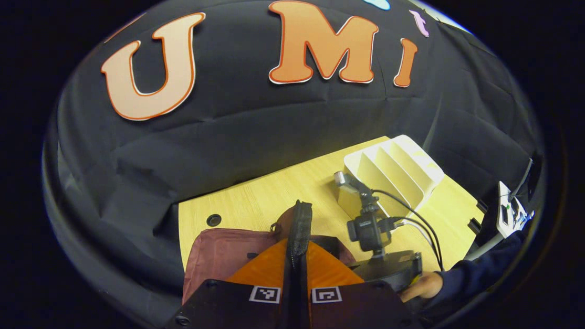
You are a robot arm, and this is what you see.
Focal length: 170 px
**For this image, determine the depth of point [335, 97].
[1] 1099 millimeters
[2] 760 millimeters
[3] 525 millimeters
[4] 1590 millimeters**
3

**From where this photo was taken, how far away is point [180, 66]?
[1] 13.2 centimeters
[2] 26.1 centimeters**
2

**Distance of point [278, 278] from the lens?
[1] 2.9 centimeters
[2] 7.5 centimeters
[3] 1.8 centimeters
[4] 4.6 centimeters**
2

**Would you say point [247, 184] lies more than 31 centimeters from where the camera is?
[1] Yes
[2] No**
1

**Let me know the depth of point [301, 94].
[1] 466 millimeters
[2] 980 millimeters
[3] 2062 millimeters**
1

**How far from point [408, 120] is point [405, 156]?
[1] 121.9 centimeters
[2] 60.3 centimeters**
2

